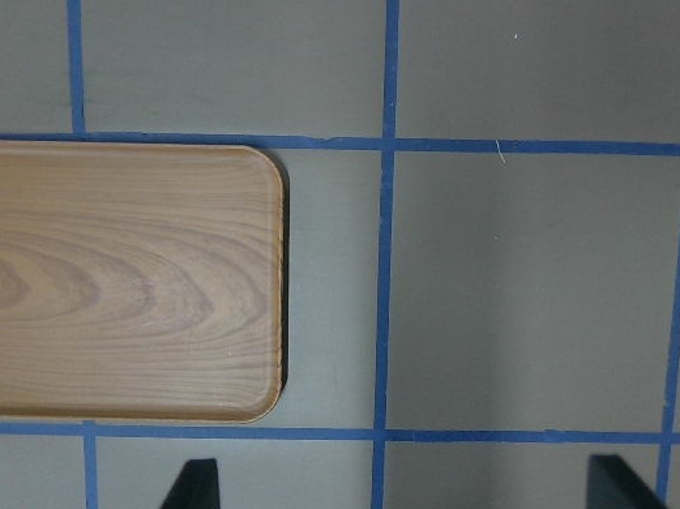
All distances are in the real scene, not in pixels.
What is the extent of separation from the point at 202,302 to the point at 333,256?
112 mm

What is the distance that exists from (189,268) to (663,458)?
1.401 ft

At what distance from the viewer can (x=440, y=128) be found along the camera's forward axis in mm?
475

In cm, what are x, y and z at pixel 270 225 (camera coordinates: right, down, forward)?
(-5.5, -2.3, 48.4)

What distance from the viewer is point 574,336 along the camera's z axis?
494 mm

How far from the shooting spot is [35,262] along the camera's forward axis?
1.612ft

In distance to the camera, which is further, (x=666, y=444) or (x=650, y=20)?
(x=666, y=444)

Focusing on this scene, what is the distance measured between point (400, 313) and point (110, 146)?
0.27 metres

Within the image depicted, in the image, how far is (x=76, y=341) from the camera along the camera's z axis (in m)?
0.50

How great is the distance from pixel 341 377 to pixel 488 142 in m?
0.23

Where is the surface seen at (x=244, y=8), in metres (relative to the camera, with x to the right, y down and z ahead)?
(-0.073, -0.189, 0.467)

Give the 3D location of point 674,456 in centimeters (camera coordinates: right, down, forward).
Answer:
(28.3, 17.1, 50.5)

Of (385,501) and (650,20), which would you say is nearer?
(650,20)

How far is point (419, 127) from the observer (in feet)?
1.56

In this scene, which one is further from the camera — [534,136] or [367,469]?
[367,469]

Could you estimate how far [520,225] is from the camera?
483 mm

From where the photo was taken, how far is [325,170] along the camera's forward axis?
1.577ft

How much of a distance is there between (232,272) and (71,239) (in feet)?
0.43

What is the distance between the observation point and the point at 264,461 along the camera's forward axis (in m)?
0.51

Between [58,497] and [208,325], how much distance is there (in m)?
0.20

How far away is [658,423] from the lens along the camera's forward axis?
19.76 inches
